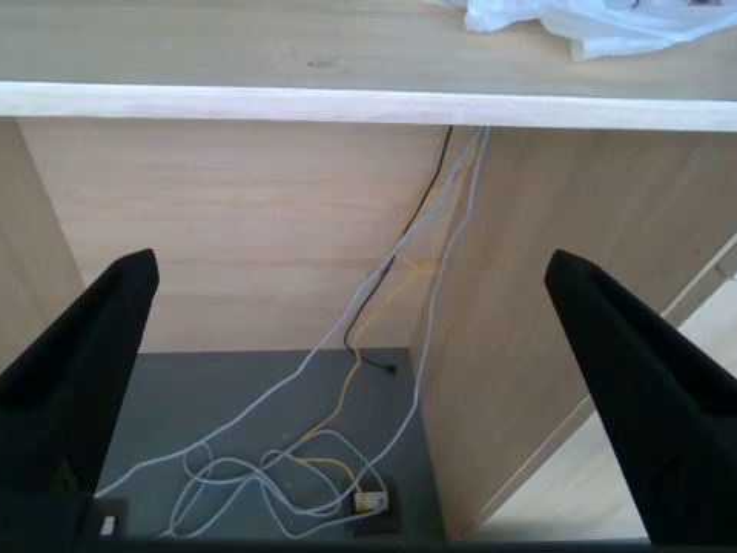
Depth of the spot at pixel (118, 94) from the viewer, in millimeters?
278 millimeters
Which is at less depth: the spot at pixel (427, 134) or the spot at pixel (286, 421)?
the spot at pixel (427, 134)
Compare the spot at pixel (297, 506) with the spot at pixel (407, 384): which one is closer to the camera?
the spot at pixel (297, 506)
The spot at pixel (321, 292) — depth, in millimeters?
1093 millimeters
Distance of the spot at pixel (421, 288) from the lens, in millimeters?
1108 millimeters
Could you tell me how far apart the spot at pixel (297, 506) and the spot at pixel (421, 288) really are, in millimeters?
515 millimeters
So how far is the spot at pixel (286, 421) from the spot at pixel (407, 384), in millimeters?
296 millimeters
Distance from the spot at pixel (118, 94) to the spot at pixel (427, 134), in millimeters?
636 millimeters
